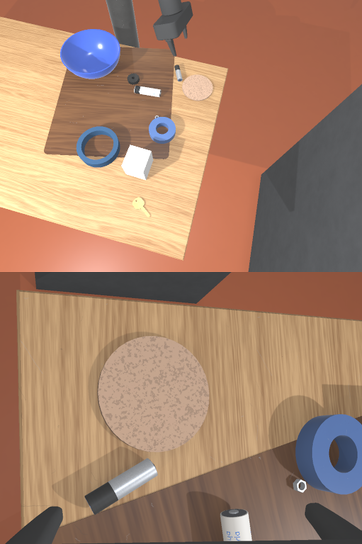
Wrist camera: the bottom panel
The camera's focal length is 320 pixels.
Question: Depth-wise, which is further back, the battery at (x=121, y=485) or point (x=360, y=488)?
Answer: Point (x=360, y=488).

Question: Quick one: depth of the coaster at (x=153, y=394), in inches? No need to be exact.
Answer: Approximately 9 inches.

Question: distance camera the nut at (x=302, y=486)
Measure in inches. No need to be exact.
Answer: Approximately 11 inches.

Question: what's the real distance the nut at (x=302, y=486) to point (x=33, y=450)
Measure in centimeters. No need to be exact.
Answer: They're about 22 centimeters apart.

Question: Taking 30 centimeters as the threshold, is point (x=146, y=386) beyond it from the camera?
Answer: No

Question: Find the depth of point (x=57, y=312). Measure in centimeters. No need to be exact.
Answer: About 22 centimeters from the camera.

